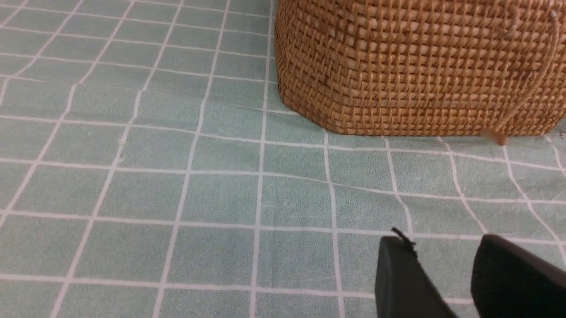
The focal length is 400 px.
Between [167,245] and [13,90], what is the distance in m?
0.18

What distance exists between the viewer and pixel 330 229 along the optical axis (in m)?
0.24

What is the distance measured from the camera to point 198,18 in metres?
0.41

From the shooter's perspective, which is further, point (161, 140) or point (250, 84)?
point (250, 84)

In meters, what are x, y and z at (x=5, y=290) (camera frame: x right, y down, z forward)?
(-0.133, 0.060, 0.190)

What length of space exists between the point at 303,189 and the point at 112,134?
135 millimetres

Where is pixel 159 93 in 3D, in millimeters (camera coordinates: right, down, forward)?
(-98, -55, 312)

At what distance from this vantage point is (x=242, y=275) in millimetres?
212

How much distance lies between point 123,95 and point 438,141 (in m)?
0.25

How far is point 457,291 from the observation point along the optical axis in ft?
0.72

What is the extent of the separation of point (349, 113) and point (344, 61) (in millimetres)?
41

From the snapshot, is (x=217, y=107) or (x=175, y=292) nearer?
(x=175, y=292)

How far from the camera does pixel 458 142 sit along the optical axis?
0.32 m

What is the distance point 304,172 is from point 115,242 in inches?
4.88

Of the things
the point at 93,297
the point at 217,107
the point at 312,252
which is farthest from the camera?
the point at 217,107

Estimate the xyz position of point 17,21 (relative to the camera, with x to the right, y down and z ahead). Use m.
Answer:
(-0.242, -0.129, 0.361)

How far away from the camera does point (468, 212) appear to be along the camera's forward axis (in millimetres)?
265

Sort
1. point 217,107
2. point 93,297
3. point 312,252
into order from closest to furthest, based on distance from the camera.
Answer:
point 93,297 → point 312,252 → point 217,107

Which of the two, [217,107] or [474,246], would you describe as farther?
[217,107]

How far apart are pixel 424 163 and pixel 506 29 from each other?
101 millimetres

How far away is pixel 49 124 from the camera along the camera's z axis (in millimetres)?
272

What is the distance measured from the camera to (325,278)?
0.22m

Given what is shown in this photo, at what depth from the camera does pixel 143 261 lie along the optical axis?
210mm
